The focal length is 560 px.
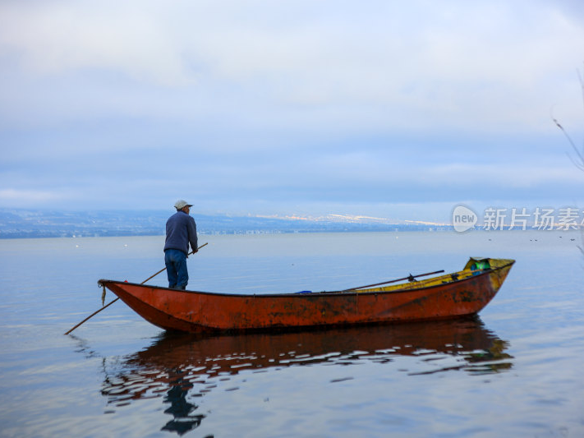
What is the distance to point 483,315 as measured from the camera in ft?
52.1

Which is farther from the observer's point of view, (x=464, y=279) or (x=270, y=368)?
(x=464, y=279)

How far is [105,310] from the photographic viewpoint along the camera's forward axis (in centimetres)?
2009

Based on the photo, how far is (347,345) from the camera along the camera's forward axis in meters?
11.8

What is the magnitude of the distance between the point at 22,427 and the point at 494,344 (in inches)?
349

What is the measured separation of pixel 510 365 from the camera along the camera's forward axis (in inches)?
379

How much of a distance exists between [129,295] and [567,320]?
11.1 m

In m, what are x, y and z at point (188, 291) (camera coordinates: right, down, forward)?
(-2.31, 1.62, 12.49)

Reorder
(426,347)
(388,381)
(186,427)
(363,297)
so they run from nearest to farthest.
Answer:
(186,427) → (388,381) → (426,347) → (363,297)

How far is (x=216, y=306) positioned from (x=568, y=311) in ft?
34.6

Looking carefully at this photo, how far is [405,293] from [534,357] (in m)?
3.95

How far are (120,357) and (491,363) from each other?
7.33 m

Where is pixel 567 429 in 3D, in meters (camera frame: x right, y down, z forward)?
(3.22, 2.46, 6.41)

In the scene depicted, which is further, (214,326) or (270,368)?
(214,326)

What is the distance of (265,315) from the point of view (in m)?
13.0

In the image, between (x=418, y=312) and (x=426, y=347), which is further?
(x=418, y=312)

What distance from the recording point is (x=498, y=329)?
13637 mm

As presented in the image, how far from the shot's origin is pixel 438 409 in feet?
23.9

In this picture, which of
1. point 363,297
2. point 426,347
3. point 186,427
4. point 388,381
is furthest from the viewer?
point 363,297

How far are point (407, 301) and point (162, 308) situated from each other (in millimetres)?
5950

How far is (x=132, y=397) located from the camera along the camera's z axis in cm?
845

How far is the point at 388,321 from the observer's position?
45.2 feet

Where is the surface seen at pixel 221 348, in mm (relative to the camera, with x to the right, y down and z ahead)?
(-1500, 2744, 11855)
